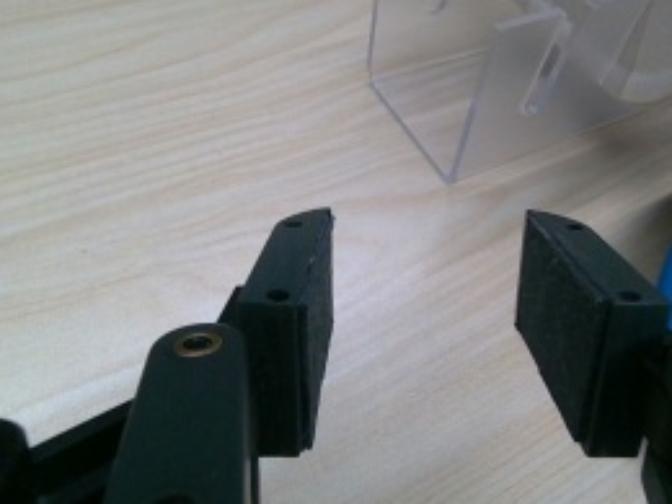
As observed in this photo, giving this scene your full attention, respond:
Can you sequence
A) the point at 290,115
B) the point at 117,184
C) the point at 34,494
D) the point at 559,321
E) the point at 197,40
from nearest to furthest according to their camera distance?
the point at 34,494 < the point at 559,321 < the point at 117,184 < the point at 290,115 < the point at 197,40

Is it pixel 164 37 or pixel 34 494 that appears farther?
pixel 164 37

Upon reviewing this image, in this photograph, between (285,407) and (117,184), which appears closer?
(285,407)

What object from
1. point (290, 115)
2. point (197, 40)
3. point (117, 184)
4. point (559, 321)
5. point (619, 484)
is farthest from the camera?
point (197, 40)

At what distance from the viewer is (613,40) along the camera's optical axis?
0.608 feet

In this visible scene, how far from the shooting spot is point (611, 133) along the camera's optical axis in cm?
23.3

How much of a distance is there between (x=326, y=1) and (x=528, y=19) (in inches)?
5.50

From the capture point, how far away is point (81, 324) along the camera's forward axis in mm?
173

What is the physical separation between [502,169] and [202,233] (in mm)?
115

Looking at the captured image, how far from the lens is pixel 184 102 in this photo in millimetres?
229

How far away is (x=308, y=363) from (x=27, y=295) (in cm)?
13.0

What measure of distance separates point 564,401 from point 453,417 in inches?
2.97

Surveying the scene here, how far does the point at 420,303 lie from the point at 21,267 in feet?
0.41

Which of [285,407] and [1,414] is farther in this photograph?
[1,414]

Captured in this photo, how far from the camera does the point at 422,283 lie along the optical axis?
186 millimetres

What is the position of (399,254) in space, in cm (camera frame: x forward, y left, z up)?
(19.2, -2.2, -0.1)

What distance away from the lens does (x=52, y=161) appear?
0.683 ft

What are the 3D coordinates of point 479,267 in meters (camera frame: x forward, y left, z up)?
(0.190, -0.050, -0.005)

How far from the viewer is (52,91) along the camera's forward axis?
0.750 feet

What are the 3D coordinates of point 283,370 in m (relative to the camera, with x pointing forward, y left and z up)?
(0.081, 0.007, -0.017)

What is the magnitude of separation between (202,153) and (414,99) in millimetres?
90

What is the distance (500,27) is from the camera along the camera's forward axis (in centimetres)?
15.8

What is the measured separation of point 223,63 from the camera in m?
0.24
